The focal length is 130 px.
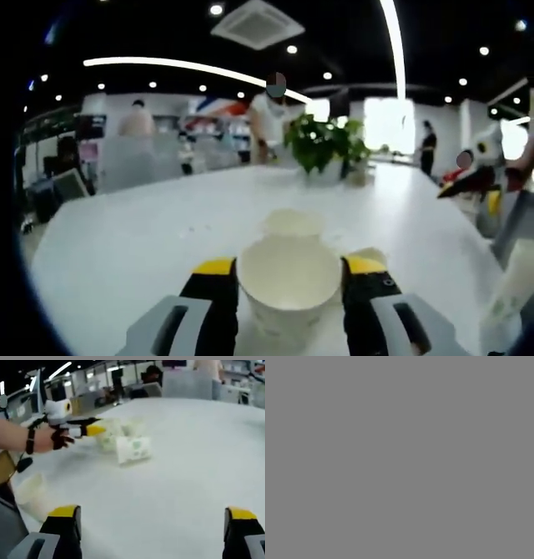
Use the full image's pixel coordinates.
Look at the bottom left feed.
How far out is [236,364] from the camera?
8.316 feet

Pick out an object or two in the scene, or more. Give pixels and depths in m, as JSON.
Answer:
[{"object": "bare white table", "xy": [194, 480], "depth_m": 0.245}]

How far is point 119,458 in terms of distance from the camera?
311 mm

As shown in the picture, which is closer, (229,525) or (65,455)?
(229,525)

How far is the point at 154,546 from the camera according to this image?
157mm

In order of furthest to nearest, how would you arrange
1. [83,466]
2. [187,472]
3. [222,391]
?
[222,391]
[83,466]
[187,472]

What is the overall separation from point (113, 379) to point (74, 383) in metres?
2.04

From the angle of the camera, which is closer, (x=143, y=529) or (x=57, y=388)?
(x=143, y=529)

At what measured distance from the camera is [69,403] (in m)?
0.32

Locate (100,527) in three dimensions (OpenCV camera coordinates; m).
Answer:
(-0.058, 0.116, 0.199)

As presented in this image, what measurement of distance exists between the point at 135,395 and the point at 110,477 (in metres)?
4.52

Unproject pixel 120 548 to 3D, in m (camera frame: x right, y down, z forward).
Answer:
(-0.023, 0.133, 0.163)

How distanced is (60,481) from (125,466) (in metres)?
0.19

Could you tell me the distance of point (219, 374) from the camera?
5.222 feet

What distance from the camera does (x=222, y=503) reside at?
0.18 metres

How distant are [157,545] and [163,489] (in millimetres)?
113

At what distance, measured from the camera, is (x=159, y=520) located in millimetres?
191

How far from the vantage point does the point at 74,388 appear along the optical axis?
4885mm
